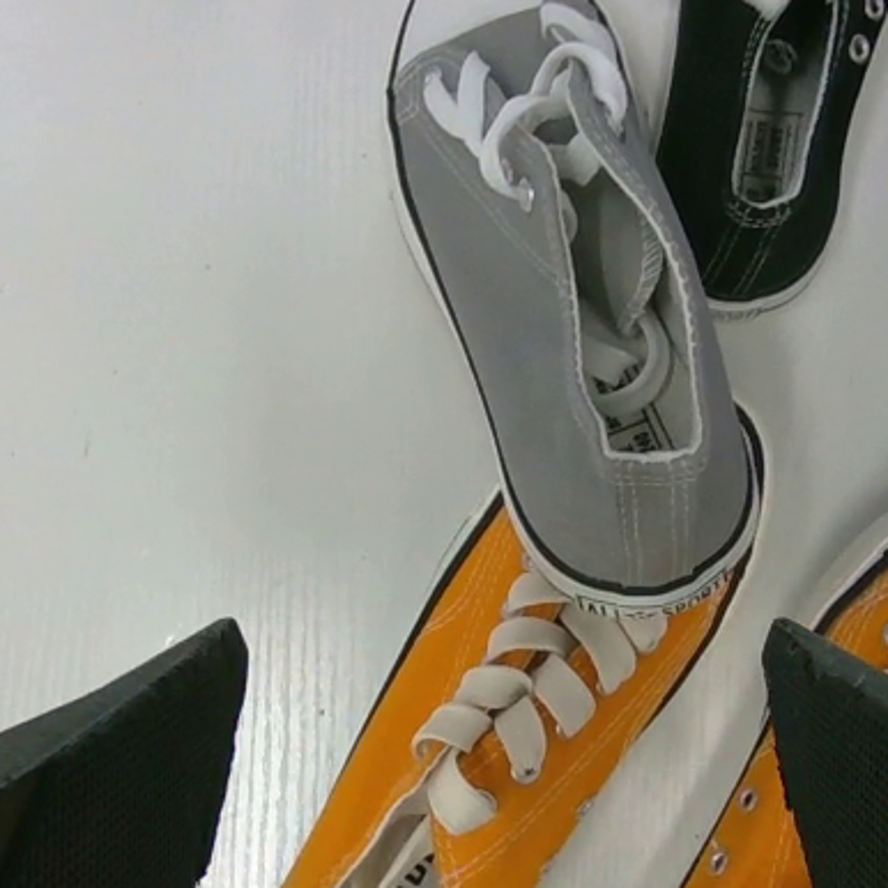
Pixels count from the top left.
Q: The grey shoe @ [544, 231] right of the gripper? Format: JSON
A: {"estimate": true}
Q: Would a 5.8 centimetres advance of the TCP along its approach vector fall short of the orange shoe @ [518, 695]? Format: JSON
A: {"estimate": false}
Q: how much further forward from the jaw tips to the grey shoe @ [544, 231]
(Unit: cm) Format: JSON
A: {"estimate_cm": 12.9}
